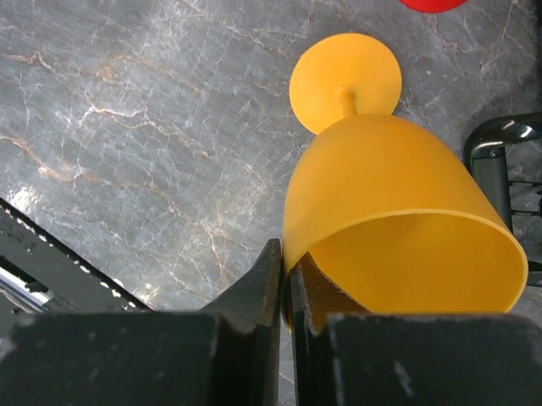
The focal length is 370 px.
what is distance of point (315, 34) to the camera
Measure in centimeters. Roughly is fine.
25 cm.
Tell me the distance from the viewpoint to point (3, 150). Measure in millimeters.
282 mm.
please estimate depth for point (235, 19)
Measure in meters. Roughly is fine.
0.24 m.
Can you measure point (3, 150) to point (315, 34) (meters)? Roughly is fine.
0.24 m.
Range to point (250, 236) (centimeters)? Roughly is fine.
30 cm.
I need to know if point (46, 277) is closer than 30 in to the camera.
Yep.
